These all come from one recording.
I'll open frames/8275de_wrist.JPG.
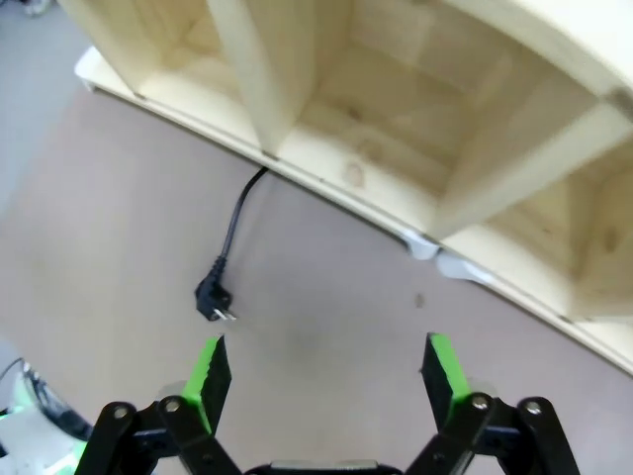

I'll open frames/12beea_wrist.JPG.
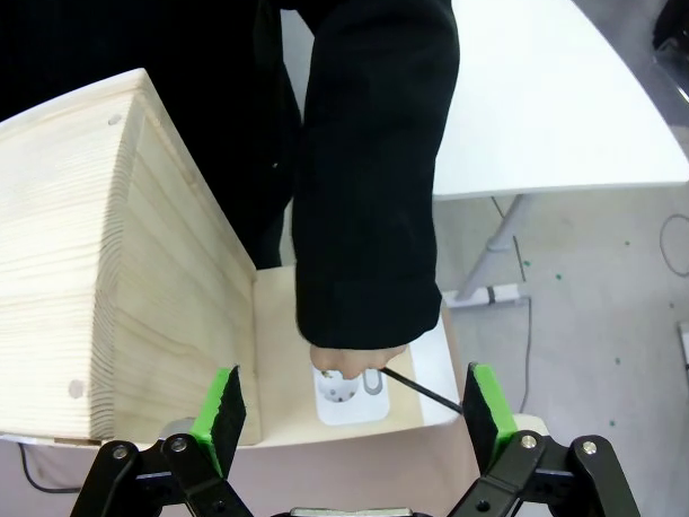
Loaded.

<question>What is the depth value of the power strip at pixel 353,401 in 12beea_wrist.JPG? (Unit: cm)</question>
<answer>37.1</answer>
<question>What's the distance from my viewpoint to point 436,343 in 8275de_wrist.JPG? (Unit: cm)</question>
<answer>12.3</answer>
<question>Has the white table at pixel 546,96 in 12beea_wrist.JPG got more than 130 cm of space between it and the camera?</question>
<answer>No.</answer>
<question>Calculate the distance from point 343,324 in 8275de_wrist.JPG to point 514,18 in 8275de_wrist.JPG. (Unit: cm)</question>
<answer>34.5</answer>
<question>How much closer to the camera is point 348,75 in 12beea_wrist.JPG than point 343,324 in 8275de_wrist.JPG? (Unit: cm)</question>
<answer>15.3</answer>
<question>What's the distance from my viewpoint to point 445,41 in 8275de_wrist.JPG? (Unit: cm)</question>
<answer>31.0</answer>
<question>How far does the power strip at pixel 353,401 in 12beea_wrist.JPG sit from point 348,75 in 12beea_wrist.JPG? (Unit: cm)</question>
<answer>28.4</answer>
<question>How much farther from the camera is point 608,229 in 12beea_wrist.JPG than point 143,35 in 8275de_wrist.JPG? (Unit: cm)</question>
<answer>120.5</answer>
